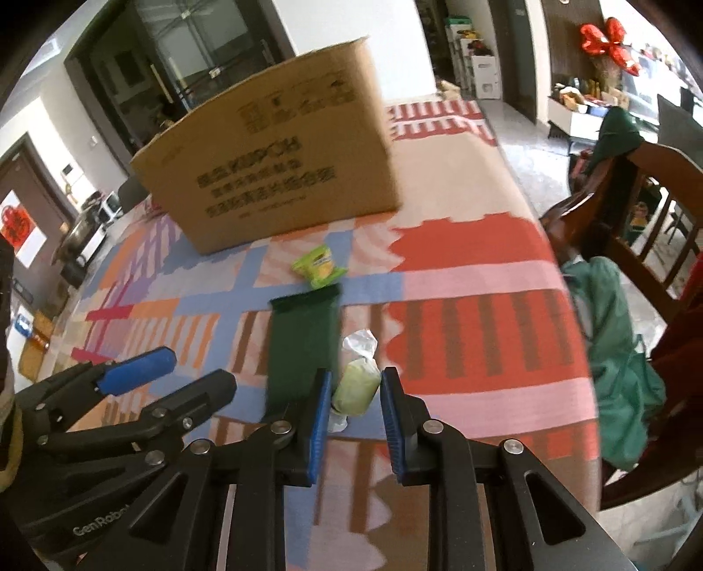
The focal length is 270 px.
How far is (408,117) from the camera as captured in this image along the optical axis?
371 millimetres

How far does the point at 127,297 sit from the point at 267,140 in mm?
339

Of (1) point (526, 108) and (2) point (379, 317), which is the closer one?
(2) point (379, 317)

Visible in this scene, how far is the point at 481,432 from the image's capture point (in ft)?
0.376

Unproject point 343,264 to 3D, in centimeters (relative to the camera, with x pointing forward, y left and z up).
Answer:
(20.6, 0.9, 2.9)

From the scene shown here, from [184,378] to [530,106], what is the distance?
3.067 m

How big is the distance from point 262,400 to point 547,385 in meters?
0.170

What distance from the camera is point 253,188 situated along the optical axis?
0.204m

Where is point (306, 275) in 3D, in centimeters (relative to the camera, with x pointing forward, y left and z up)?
(20.1, 3.7, 2.0)

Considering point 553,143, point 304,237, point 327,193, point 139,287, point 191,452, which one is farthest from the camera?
point 553,143

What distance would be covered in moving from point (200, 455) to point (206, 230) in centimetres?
24.7

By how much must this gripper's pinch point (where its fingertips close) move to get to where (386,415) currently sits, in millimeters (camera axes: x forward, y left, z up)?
(-34, -11, -6)

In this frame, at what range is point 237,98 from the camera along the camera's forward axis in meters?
0.134

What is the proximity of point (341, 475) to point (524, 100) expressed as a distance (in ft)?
10.553

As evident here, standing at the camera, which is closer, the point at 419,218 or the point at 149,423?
the point at 149,423

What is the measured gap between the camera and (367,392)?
0.115m

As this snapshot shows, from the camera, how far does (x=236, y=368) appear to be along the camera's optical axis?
178mm

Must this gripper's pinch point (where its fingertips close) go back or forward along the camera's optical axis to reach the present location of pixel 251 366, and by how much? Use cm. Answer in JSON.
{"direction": "forward", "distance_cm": 4.7}

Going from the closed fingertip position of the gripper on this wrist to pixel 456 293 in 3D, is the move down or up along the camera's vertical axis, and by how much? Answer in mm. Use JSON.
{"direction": "up", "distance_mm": 42}

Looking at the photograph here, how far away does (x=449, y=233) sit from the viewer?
0.194 m

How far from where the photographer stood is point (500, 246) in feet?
0.569

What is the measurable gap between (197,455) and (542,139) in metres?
2.550

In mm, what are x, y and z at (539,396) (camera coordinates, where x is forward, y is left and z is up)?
(113, -97, -50)

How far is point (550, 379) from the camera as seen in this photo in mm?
116

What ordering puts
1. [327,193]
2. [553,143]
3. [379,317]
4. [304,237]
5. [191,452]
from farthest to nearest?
[553,143] > [304,237] > [327,193] > [379,317] > [191,452]

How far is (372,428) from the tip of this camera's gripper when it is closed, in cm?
3.1

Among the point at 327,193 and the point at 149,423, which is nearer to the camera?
the point at 149,423
